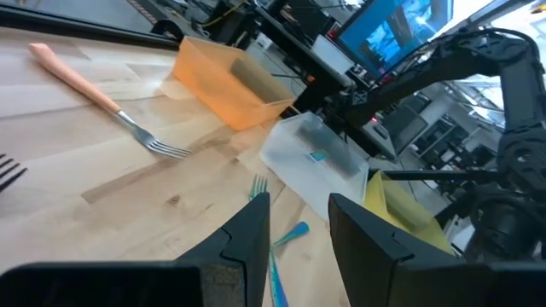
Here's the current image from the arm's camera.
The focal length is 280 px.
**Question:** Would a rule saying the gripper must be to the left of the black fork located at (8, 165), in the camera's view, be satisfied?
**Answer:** no

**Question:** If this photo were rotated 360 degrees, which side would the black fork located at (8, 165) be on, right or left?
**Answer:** left

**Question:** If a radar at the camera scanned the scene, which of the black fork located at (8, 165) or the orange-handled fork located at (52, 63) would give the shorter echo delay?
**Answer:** the black fork

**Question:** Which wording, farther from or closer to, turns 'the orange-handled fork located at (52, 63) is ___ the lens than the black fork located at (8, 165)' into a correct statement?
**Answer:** farther from

